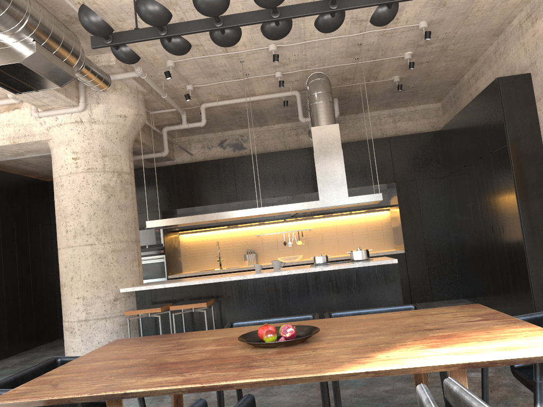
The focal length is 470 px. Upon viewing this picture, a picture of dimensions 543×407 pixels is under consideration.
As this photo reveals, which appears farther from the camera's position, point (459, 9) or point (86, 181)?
point (86, 181)

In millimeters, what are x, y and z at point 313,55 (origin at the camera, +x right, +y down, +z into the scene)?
(568, -2023, 6419)

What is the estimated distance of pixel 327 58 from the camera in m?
6.57

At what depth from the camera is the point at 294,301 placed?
5.78 m

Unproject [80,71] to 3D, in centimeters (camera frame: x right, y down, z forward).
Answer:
(-200, -139, 494)

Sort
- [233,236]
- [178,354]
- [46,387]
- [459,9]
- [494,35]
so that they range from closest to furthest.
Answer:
[46,387]
[178,354]
[459,9]
[494,35]
[233,236]

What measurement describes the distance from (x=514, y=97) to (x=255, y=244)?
5541 mm

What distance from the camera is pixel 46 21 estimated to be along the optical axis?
4034mm

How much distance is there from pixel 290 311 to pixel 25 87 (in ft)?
12.4

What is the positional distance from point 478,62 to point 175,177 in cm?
554

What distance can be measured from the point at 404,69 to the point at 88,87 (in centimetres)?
467

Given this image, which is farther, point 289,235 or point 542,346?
point 289,235

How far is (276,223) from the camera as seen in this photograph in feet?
31.7

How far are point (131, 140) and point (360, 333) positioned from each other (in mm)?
5164

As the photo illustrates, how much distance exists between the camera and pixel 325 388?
9.55ft

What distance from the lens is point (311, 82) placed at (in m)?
6.41

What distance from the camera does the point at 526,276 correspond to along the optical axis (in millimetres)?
5617

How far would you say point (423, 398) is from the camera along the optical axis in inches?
61.0

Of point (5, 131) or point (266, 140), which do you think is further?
point (266, 140)

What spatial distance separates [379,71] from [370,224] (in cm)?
330

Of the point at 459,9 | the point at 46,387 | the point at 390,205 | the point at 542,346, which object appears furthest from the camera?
the point at 390,205

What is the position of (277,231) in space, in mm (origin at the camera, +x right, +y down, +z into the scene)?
(114, 571, 9646)

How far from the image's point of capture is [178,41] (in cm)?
276
